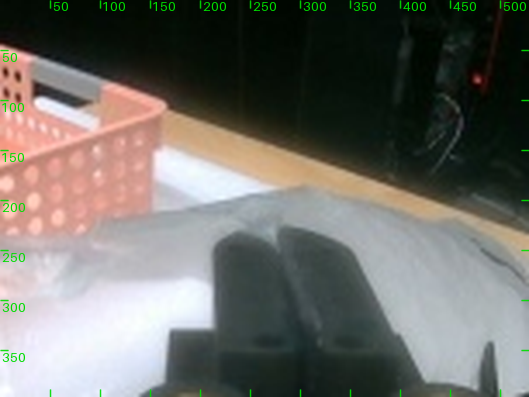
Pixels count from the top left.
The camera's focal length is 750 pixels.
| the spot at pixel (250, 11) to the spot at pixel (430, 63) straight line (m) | 0.7 |
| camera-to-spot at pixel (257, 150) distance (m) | 0.6 |
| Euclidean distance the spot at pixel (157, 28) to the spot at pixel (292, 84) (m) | 0.3 |
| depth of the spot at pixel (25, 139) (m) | 0.5 |
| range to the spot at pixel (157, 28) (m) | 1.6 |
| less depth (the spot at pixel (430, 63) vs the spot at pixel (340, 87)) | spot at pixel (340, 87) |
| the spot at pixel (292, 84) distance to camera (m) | 1.5 |
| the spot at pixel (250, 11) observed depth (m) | 1.5 |
